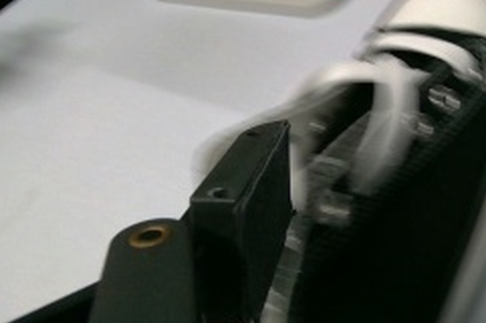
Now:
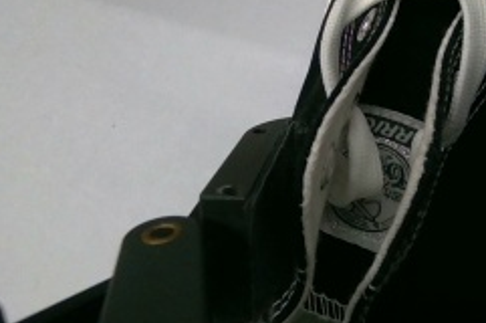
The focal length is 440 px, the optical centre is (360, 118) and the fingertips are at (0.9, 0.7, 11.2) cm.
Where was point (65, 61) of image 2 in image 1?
[158, 141]
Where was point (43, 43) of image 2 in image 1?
[147, 128]
